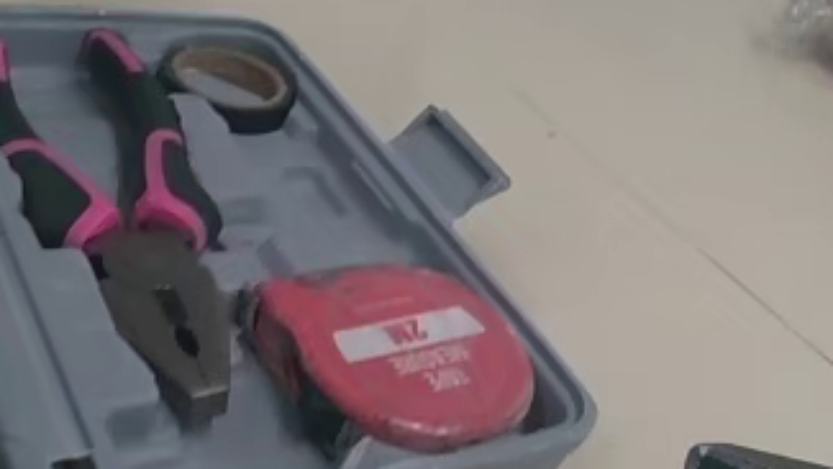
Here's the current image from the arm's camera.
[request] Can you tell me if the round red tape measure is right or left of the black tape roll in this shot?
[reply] right
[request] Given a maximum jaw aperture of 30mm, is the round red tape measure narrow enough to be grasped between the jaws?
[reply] no
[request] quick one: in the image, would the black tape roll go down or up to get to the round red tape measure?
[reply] down
